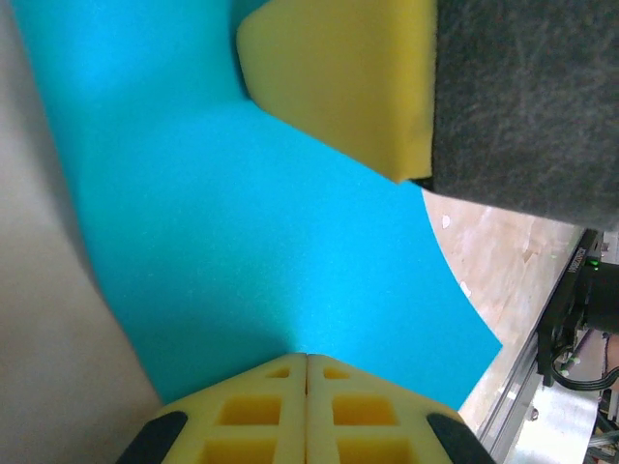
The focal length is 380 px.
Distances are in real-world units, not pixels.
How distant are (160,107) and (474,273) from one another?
0.513 feet

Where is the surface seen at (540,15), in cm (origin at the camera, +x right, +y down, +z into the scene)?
(2.7, -2.5, 4.3)

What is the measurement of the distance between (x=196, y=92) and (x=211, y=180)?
1.6 cm

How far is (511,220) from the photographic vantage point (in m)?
0.20

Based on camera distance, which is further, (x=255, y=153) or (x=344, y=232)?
(x=344, y=232)

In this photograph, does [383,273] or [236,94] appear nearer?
[236,94]

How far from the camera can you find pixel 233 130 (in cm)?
7.3

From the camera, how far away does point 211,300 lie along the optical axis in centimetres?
7.5

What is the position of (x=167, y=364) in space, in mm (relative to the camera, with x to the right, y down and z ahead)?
(-25, 24, 70)

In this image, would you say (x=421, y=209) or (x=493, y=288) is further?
(x=493, y=288)

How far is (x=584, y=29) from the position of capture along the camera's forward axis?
4.3 cm

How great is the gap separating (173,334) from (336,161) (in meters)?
0.05

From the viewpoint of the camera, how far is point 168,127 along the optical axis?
6.4cm

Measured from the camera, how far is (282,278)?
88 mm

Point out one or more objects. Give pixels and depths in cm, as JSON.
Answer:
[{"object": "sheet", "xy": [243, 241], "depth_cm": 7.8}, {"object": "metal rail", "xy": [527, 411], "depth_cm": 29.2}]

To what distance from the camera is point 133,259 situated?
0.208 feet

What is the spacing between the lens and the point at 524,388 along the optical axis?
281 millimetres

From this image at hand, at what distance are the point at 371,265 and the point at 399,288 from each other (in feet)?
0.06
